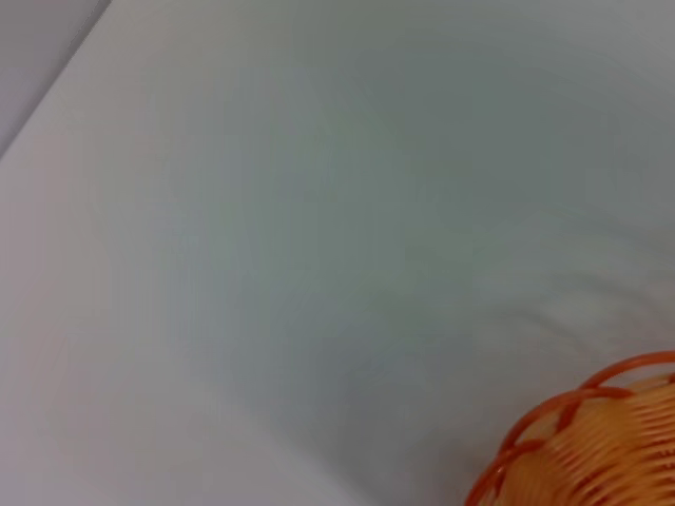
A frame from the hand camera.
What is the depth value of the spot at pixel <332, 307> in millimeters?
241mm
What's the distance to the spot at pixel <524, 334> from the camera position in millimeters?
225mm
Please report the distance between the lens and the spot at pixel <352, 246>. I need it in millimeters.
246mm
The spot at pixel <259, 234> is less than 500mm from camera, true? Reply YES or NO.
YES
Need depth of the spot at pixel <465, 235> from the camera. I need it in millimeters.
239mm
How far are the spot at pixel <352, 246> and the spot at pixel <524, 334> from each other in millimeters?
70mm
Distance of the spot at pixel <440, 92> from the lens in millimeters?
259mm
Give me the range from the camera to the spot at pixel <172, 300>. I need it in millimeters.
254mm
